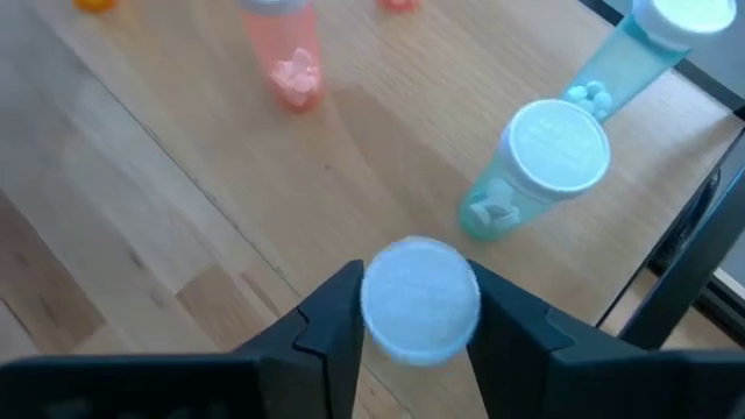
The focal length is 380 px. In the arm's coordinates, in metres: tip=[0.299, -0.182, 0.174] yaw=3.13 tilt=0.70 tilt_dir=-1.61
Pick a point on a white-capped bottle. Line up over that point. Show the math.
White-capped bottle: pixel (420, 296)
Going straight down, the gripper lands at: (417, 274)
Offset right in the picture ≈ -0.003 m
Offset up in the picture ≈ -0.009 m
Picture right, in the arm's axes = (cos(yaw), sin(yaw)) = (cos(3.13), sin(3.13)) = (-1.000, 0.012)
Picture up, in the arm's axes = (-sin(yaw), cos(yaw)) = (-0.012, -1.000)
Move = offset right × picture right + offset up × picture up = -0.003 × (-1.000, 0.012) + (-0.009) × (-0.012, -1.000) = (0.003, 0.009) m
Goal = tip + move = (0.299, -0.182) + (0.003, 0.009) = (0.302, -0.173) m
Length of the move = √(0.003² + 0.009²) = 0.009 m
Already lined up (within 0.02 m)? 0.009 < 0.02, so yes
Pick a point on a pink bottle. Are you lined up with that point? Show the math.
Pink bottle: pixel (283, 52)
Going straight down, the gripper lands at: (417, 274)
Offset right in the picture ≈ -0.046 m
Offset up in the picture ≈ 0.081 m
Picture right, in the arm's axes = (cos(yaw), sin(yaw)) = (cos(3.13), sin(3.13)) = (-1.000, 0.012)
Picture up, in the arm's axes = (-sin(yaw), cos(yaw)) = (-0.012, -1.000)
Move = offset right × picture right + offset up × picture up = -0.046 × (-1.000, 0.012) + 0.081 × (-0.012, -1.000) = (0.045, -0.082) m
Goal = tip + move = (0.299, -0.182) + (0.045, -0.082) = (0.344, -0.264) m
Length of the move = √(0.045² + (-0.082)²) = 0.094 m
Lined up (within 0.02 m)? 0.094 ≥ 0.02, so no
